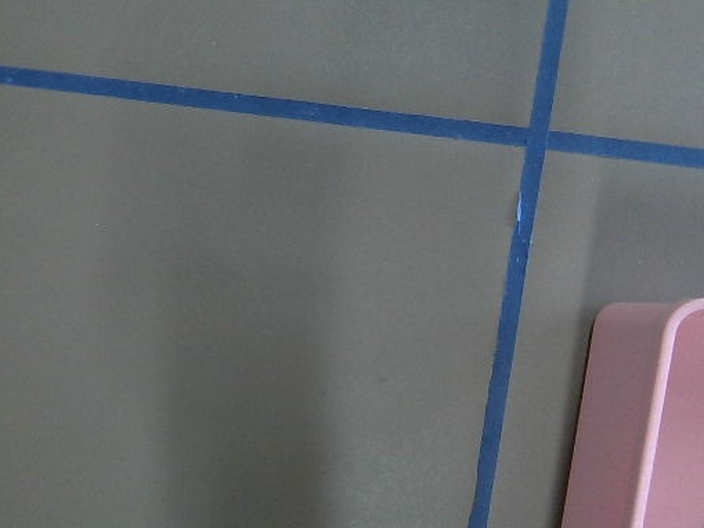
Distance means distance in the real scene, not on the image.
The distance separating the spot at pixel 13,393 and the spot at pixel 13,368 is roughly 14 millimeters.
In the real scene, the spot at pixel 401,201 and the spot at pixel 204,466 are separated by 183 millimeters, point to point.
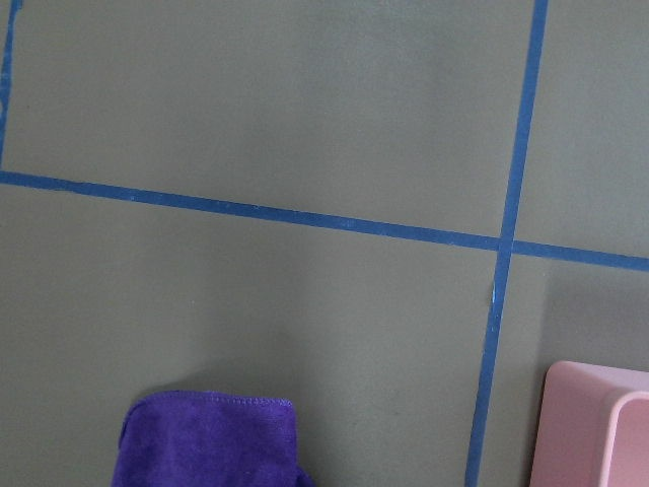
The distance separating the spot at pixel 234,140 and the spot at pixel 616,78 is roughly 292 millimeters.
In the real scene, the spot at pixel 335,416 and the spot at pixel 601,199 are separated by 261 millimeters, point to point.
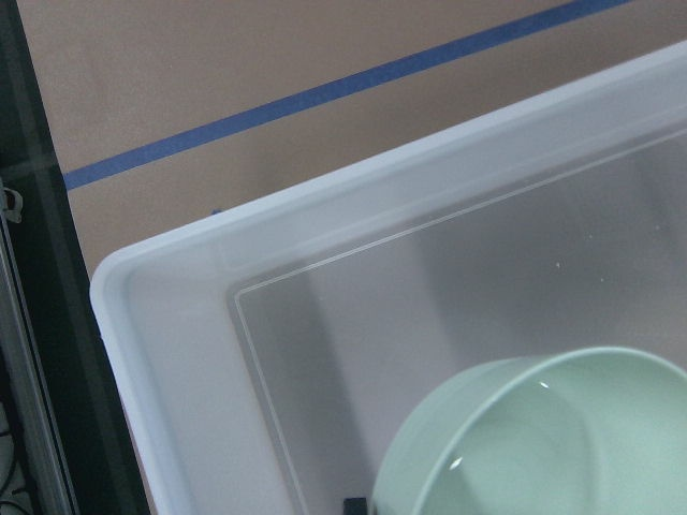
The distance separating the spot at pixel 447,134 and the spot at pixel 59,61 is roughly 241 millimeters.
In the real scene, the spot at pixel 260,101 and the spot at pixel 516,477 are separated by 226 millimeters, point to point.
